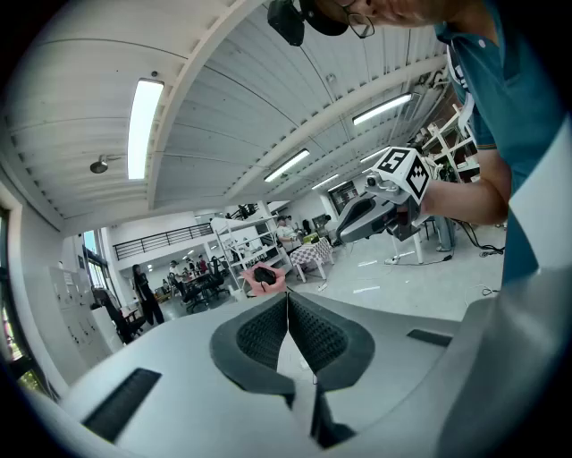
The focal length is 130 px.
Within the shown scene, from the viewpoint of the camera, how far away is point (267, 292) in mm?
2510

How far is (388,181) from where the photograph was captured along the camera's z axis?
20.7 centimetres

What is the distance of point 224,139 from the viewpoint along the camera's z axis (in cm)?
188.1

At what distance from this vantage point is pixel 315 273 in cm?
353.9

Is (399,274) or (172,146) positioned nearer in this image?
(172,146)

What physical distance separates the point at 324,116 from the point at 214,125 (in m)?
1.940

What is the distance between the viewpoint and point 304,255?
310.8cm

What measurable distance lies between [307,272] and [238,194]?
128.35 inches

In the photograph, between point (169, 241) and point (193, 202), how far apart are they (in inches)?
225.92

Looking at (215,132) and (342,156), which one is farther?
(342,156)

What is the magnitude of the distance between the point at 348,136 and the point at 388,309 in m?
4.174

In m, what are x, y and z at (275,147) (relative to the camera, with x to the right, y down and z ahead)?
(-0.235, -1.696, 2.644)

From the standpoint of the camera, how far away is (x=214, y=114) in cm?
132.9

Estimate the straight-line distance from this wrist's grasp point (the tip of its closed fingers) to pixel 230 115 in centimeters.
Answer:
224.1

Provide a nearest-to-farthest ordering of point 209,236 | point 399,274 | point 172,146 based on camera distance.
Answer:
point 172,146
point 399,274
point 209,236

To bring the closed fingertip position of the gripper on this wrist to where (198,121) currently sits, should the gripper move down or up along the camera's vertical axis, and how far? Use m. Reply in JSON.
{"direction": "up", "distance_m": 1.434}

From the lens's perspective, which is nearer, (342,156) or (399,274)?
(399,274)

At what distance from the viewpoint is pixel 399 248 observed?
268.0 centimetres

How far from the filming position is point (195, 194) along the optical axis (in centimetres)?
301.4

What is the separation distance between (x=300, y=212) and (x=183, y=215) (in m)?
7.382

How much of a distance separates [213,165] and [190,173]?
1.525ft

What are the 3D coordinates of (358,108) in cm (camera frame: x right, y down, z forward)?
(155.9, -254.6, 215.3)

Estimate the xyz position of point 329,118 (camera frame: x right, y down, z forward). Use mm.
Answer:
(814, -2060, 2111)

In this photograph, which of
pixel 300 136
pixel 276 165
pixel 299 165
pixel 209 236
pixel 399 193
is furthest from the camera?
pixel 209 236

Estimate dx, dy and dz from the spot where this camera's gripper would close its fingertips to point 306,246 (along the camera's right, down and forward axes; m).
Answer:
(0.471, 0.447, 3.172)

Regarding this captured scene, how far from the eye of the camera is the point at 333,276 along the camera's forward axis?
2.926m

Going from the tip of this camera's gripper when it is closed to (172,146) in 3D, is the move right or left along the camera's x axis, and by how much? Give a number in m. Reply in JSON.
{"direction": "left", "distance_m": 1.664}
